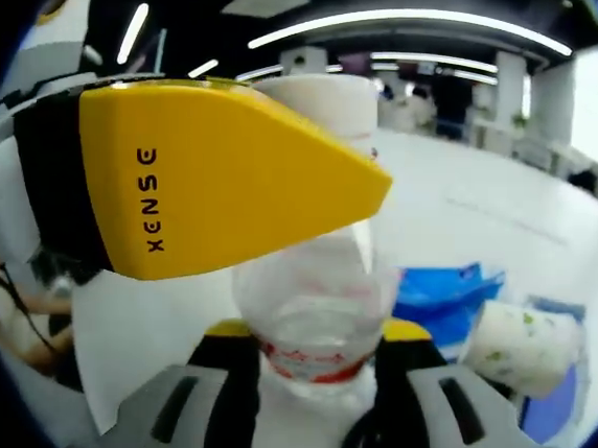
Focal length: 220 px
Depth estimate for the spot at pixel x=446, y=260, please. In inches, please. 8.6
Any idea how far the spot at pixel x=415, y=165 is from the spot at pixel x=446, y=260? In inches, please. 14.0
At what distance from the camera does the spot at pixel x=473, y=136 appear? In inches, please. 78.7
